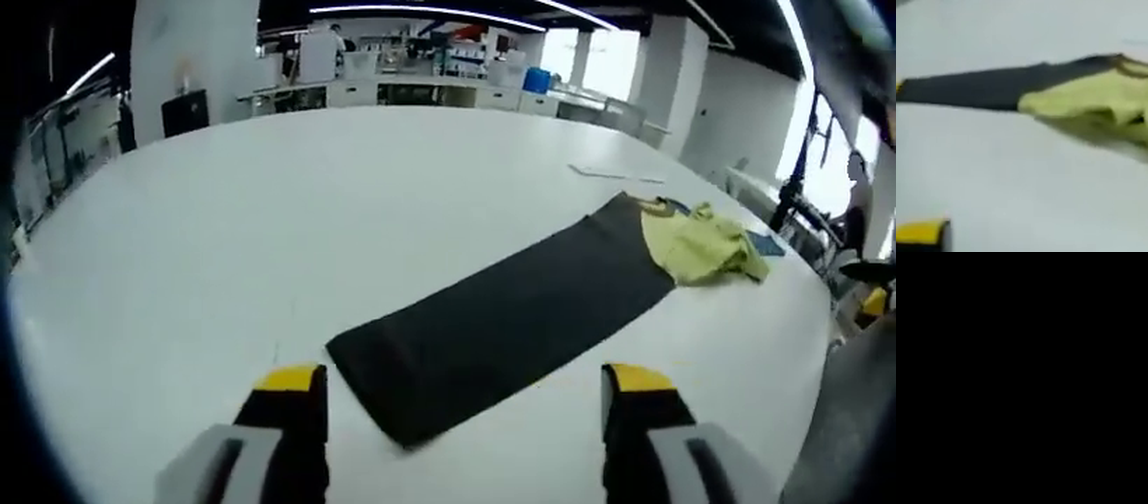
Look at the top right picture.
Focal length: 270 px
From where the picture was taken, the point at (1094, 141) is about 0.328 m away.
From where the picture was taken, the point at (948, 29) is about 0.835 m away.
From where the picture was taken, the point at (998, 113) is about 0.412 m away.
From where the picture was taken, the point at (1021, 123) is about 0.381 m away.
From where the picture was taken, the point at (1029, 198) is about 0.281 m away.
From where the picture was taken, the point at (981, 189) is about 0.303 m away.
